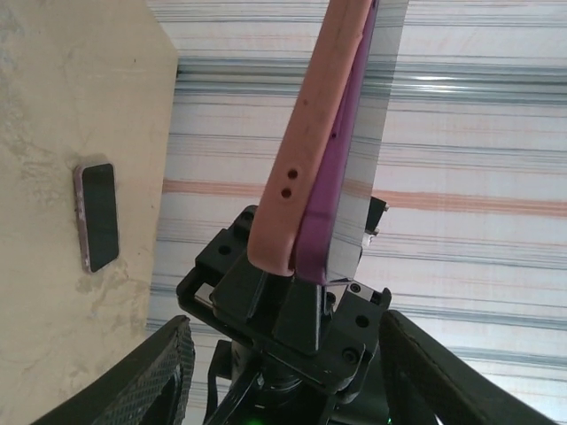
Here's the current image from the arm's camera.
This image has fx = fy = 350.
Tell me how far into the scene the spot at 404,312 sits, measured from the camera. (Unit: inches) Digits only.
27.3
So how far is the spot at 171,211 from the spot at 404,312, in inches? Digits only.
21.0
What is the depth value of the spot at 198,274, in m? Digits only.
0.185
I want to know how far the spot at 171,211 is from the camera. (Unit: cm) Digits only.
75.3
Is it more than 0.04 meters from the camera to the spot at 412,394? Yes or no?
yes
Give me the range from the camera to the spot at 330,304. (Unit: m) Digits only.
0.158
